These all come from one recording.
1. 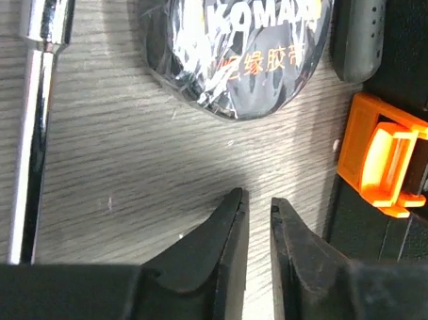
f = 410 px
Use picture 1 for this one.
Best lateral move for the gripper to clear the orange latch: left.
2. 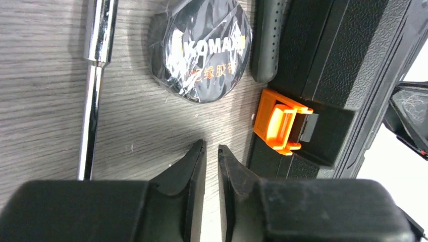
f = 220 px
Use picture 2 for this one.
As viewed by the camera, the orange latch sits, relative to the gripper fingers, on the right.
